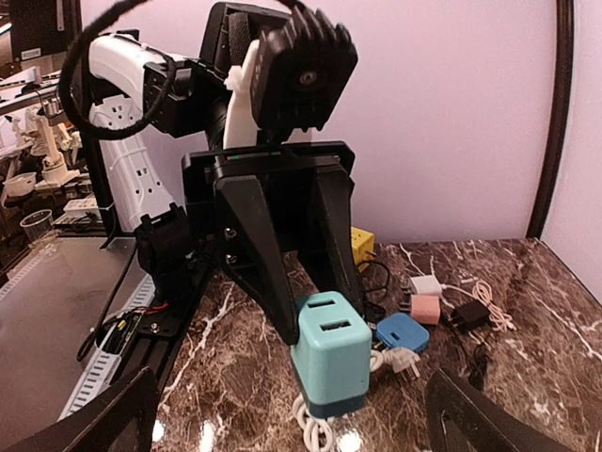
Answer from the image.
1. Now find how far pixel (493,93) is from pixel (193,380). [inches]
It comes to 28.0 in.
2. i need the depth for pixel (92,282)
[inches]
Roughly 21.0 in.
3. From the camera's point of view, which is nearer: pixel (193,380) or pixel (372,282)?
Pixel (193,380).
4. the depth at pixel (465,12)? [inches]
Pixel (465,12) sits about 17.8 in away.
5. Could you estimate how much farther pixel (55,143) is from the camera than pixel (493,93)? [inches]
Around 18.6 in, I think.
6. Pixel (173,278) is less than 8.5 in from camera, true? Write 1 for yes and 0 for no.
0
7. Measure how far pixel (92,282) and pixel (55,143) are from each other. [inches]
My estimate is 32.4 in.
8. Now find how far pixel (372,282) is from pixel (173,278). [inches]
Somewhere around 12.4 in.
